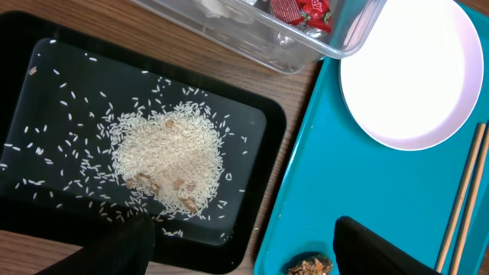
What is the projected distance from the fingertips to the black tray located at [199, 252] along the approach direction? Give it in cm. Round it.
Answer: 12 cm.
you need to point at the black tray located at [199, 252] - up or down in your camera picture?
Answer: Down.
Quick one: lateral offset from the jaws to the black tray located at [199, 252]? Give it in cm. Round it.
Answer: Left by 5 cm.
